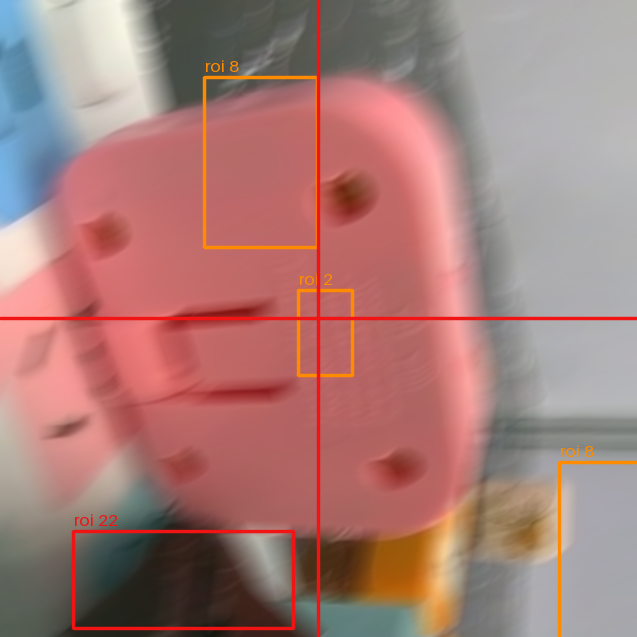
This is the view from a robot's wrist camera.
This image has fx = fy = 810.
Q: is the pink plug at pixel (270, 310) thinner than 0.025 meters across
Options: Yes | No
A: No
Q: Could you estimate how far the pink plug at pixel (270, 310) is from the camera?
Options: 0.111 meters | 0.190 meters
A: 0.111 meters
